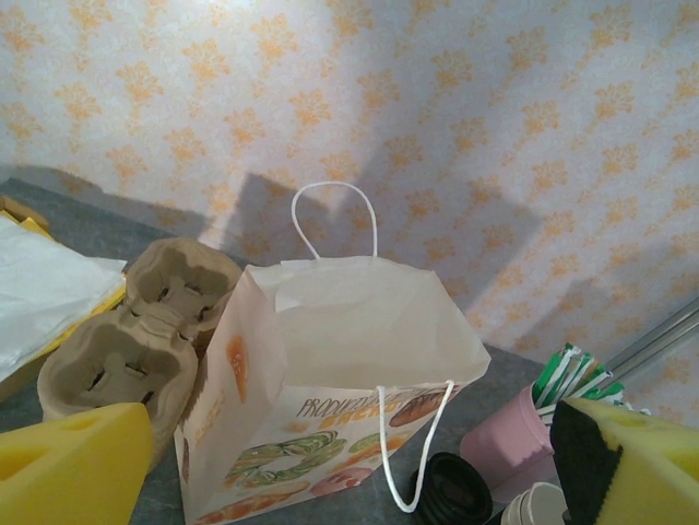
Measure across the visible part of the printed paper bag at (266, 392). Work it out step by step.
Real span: about 30.7 cm
Edge pixels: (180, 469), (409, 267)
Apparent span = sqrt((409 - 180)^2 + (469 - 267)^2) = 305 px
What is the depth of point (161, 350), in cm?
38.7
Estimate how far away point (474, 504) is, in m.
0.52
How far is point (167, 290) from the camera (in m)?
0.46
